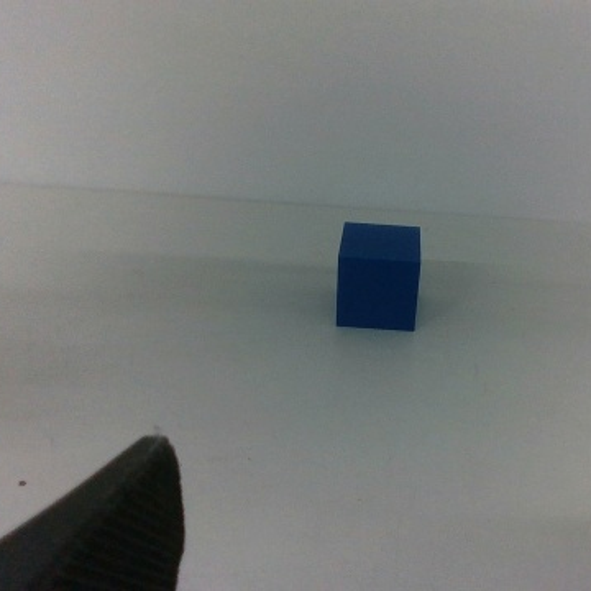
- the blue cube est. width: 0.050 m
